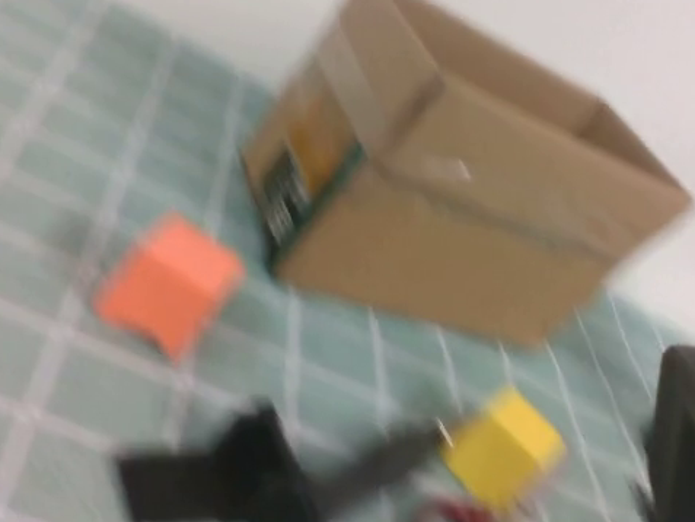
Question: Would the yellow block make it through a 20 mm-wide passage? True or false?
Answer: false

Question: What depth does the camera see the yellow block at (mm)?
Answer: It's 393 mm away.

